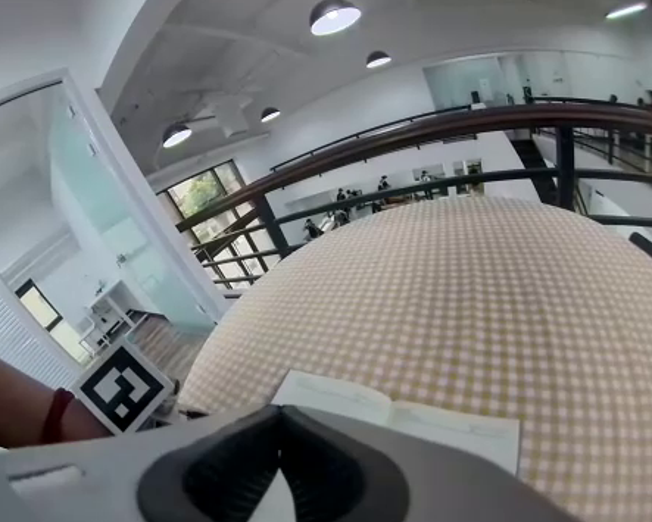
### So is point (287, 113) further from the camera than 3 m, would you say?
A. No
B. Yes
B

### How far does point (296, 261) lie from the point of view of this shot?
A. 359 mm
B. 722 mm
B

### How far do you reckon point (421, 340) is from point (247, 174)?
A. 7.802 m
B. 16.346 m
A

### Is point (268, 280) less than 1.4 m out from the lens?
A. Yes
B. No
A

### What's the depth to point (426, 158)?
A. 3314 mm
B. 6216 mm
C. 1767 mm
B

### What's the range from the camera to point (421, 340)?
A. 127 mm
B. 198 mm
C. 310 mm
C

